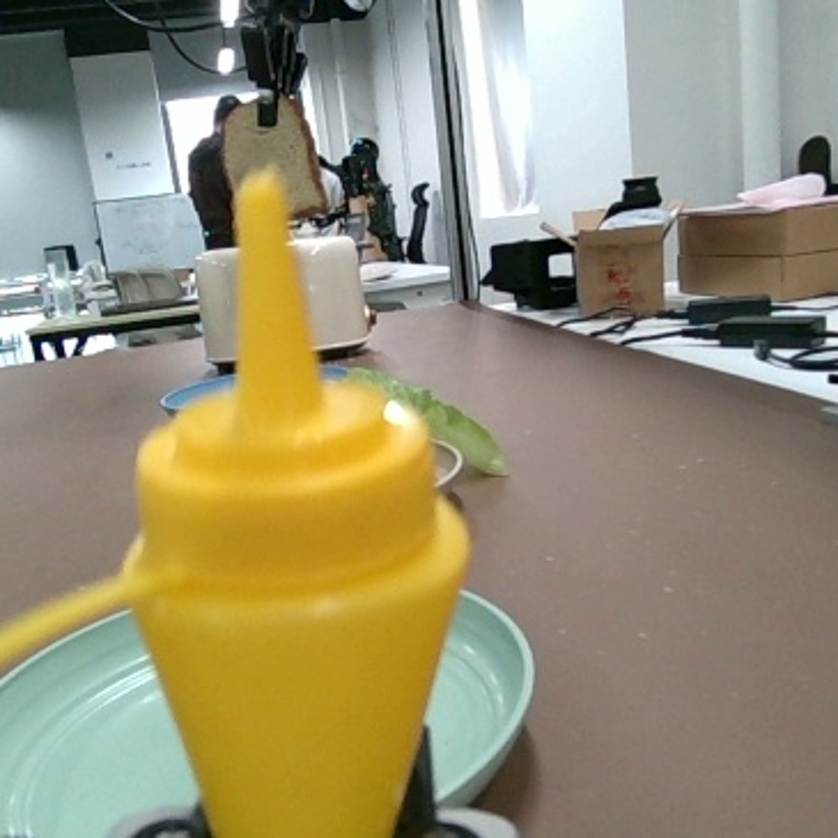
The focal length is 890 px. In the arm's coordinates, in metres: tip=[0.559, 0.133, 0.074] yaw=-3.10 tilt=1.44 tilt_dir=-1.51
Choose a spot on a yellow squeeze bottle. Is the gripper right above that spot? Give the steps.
Yellow squeeze bottle: at (297, 563)
Going straight down, the gripper lands: below the picture
Offset right in the picture ~ 0.009 m
Offset up in the picture ~ -0.057 m (measured parallel to the ground, though from here the point appears above the landing spot)
Picture right, in the arm's axes = (cos(yaw), sin(yaw)) = (cos(-3.10), sin(-3.10)) = (-0.999, -0.042)
Picture up, in the arm's axes = (-sin(yaw), cos(yaw)) = (0.042, -0.999)
Move = offset right * picture right + offset up * picture up = 0.009 * (-0.999, -0.042) + (-0.057) * (0.042, -0.999) = (-0.011, 0.057) m
New position = tip + move = (0.559, 0.133) + (-0.011, 0.057) = (0.548, 0.190) m
Length of the move = sqrt((-0.011)**2 + 0.057**2) = 0.058 m
Lined up (within 0.02 m)? 0.058 >= 0.02, so no
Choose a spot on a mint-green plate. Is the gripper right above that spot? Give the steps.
Mint-green plate: at (67, 747)
Going straight down, the gripper lands: below the picture
Offset right in the picture ~ -0.111 m
Offset up in the picture ~ 0.135 m
Picture right, in the arm's axes = (cos(yaw), sin(yaw)) = (cos(-3.10), sin(-3.10)) = (-0.999, -0.042)
Picture up, in the arm's axes = (-sin(yaw), cos(yaw)) = (0.042, -0.999)
Move = offset right * picture right + offset up * picture up = -0.111 * (-0.999, -0.042) + 0.135 * (0.042, -0.999) = (0.117, -0.130) m
New position = tip + move = (0.559, 0.133) + (0.117, -0.130) = (0.676, 0.003) m
Length of the move = sqrt(0.117**2 + (-0.130)**2) = 0.175 m
Lined up (within 0.02 m)? 0.175 >= 0.02, so no
